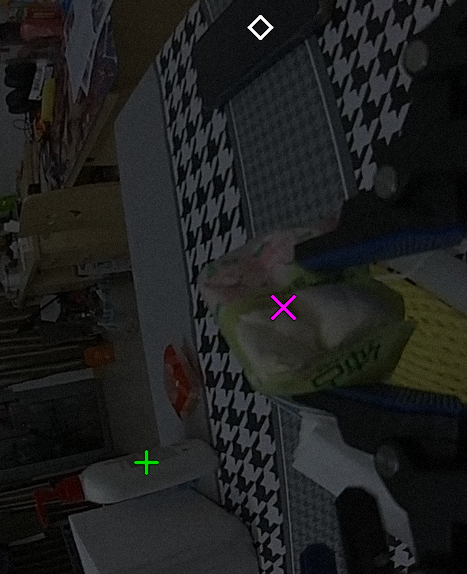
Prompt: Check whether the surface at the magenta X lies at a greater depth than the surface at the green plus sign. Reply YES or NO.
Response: NO

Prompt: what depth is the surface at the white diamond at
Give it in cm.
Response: 27.8 cm

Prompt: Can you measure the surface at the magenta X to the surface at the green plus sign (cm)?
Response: 34.8 cm

